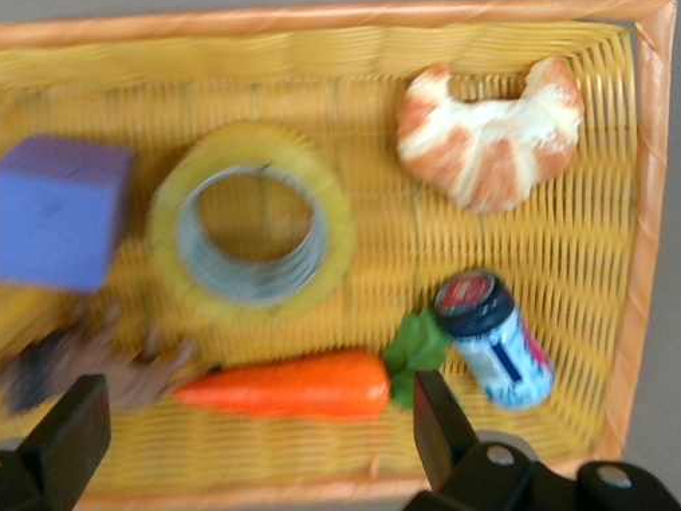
**How far is the tape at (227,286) in front of your fingers, counting only the direction they point?
[A] 28.5cm [B] 58.3cm [C] 13.9cm**
C

**How far is the croissant in front of your fingers, counting only the direction they point?
[A] 11.9cm [B] 4.1cm [C] 7.0cm [D] 20.3cm**
A

**How far is the brown toy animal at (42,373) in front of your fingers, counting only the direction they point?
[A] 45.2cm [B] 23.9cm [C] 6.6cm [D] 12.6cm**
D

**How far is the purple cube in front of your fingers, counting only the direction they point?
[A] 9.8cm [B] 20.5cm**
A

**How far is the carrot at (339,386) in front of your fingers, counting only the direction they point?
[A] 5.5cm [B] 16.1cm [C] 7.9cm [D] 11.3cm**
B

**To point the jaws dead-on at the purple cube, how much should they move horizontally and vertically in the gripper frame?
[A] 10.6cm to the right, then 5.0cm up [B] 10.6cm to the left, then 5.0cm down [C] 10.6cm to the right, then 5.0cm down [D] 10.6cm to the left, then 5.0cm up**
D

